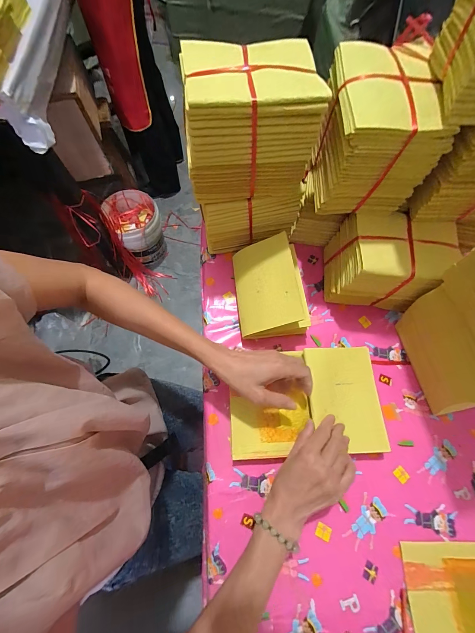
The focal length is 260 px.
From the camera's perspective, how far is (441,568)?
14.48 inches

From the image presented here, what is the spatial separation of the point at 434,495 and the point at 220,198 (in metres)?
0.557

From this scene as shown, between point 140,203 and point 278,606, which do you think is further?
point 140,203

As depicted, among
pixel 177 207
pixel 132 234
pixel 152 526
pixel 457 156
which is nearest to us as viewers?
pixel 457 156

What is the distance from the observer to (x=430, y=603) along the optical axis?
1.157ft

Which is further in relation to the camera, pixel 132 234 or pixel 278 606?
pixel 132 234

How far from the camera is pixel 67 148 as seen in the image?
0.973 meters

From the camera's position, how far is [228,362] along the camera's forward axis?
34.9 centimetres

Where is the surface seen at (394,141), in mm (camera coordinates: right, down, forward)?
(175, -194, 292)

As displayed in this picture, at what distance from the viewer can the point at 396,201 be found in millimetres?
380

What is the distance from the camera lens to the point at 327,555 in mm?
367

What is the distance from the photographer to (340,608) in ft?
1.142

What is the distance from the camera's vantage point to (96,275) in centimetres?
35.4

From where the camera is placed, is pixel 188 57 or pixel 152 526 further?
pixel 152 526

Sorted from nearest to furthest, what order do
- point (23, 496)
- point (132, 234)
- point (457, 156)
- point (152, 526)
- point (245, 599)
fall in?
point (23, 496), point (245, 599), point (457, 156), point (152, 526), point (132, 234)

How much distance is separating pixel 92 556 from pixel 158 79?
175.0 centimetres

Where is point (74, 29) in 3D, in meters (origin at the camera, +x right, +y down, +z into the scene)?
(-0.645, -1.138, 1.045)

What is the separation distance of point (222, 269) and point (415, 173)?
0.330m

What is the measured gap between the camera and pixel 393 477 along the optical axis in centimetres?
40.6

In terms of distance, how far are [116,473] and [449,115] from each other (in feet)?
1.749

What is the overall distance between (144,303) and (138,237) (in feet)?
3.027

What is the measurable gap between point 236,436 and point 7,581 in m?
0.271

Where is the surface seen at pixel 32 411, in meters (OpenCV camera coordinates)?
(-0.164, 0.076, 0.210)
